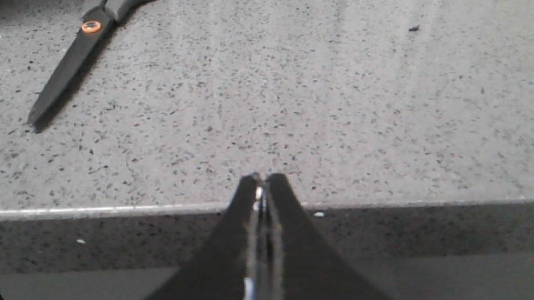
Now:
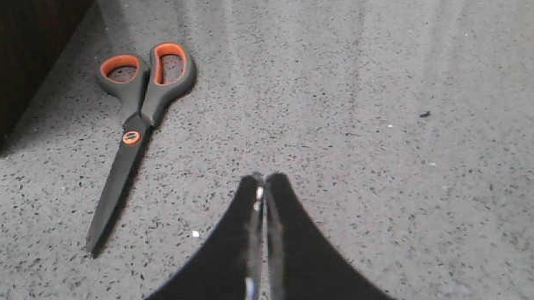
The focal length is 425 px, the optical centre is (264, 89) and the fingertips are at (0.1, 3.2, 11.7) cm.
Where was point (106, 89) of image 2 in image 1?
out of view
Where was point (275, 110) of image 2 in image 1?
[254, 18]
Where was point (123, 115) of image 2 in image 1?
[84, 9]
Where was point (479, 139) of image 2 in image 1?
[470, 52]
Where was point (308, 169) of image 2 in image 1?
[287, 67]
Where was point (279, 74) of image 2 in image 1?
out of view
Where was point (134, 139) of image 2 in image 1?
[94, 27]
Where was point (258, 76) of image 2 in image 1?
out of view
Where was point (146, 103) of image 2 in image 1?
out of view
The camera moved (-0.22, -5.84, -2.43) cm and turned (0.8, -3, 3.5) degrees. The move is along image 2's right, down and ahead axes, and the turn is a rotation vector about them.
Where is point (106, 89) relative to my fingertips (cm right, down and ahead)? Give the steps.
Same point in image 1: out of view, so can't triangulate
Depth by eye: about 32.9 cm
Right of the camera = (x - centre x) * depth / focal length = (106 - 264) * 32.9 / 425 = -12.2 cm
Down from the camera = (y - centre y) * depth / focal length = (89 - 89) * 32.9 / 425 = 0.0 cm
From the fingertips = (right, down, depth) - fingertips = (-12.2, 0.0, 32.9) - (0.1, 3.2, 11.7) = (-12.3, -3.2, 21.2) cm
Is that point where the fingertips would close? no
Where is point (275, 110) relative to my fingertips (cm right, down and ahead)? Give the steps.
Same point in image 1: (254, 18)
Lens distortion: small
With the camera's turn undone = (254, 18) rotated by (-0.8, 3, -3.5) degrees = (272, 24)
Parallax in y = 24 - 110 = -86 px
Pixels from centre = 24 - 89 = -65 px
Depth = (focal length * move down - pixels from centre * move ahead) / parallax = (425 * (-5.84) - (-65) * (-2.43)) / (-86) = (-2482 - 157.95) / (-86) = -2639.95 / (-86) = 30.7 cm
Right of the camera = (x - centre x) * depth / focal length = (275 - 264) * 30.7 / 425 = 0.8 cm
Down from the camera = (y - centre y) * depth / focal length = (110 - 89) * 30.7 / 425 = 1.5 cm
From the fingertips = (right, down, depth) - fingertips = (0.8, 1.5, 30.7) - (0.1, 3.2, 11.7) = (0.7, -1.7, 19.0) cm
Is that point where the fingertips would close? no
